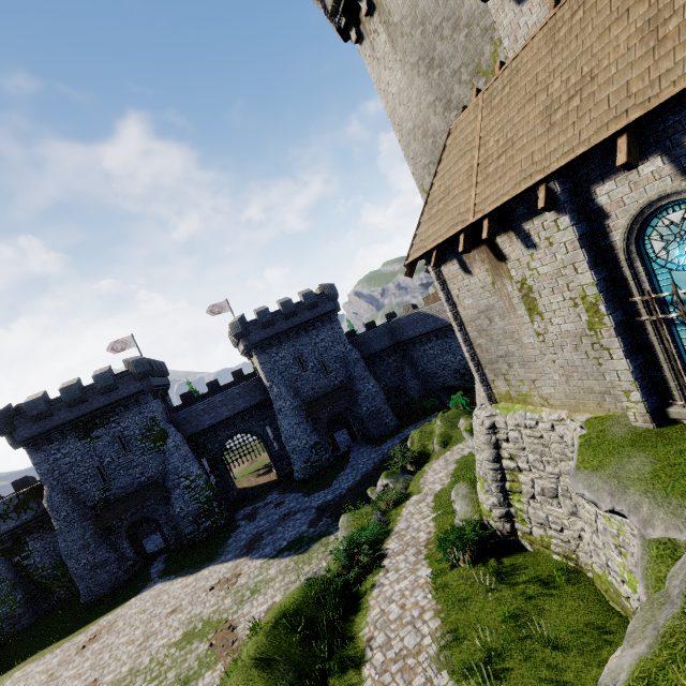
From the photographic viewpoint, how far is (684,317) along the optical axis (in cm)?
597

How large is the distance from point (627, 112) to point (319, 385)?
3279 cm

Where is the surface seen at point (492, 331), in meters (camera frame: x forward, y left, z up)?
(10.52, -4.59, 0.35)

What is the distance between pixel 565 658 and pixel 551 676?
1.74ft

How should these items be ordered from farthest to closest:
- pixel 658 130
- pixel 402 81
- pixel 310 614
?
pixel 402 81 → pixel 310 614 → pixel 658 130

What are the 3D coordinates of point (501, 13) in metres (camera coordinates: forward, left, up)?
(9.54, -4.40, 9.17)

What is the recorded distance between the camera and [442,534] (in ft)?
44.9

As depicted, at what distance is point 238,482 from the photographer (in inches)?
1692

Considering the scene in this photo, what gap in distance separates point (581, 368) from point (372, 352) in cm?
3194

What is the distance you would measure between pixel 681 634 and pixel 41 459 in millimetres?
38350

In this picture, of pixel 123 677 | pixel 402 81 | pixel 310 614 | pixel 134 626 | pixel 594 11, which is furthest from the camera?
pixel 134 626

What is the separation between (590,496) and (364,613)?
872 cm

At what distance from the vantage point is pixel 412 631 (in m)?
9.86

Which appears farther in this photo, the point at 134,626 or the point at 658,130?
the point at 134,626

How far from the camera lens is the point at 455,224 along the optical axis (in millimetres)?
9617

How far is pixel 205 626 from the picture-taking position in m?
18.5

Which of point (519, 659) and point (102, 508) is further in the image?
point (102, 508)

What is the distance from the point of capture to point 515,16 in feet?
30.4

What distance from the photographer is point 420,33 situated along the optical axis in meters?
12.0

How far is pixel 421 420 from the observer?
35562 mm

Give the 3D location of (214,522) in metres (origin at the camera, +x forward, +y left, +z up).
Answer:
(31.30, 11.69, -16.38)

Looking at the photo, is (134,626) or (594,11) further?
(134,626)

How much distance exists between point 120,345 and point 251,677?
3801 centimetres
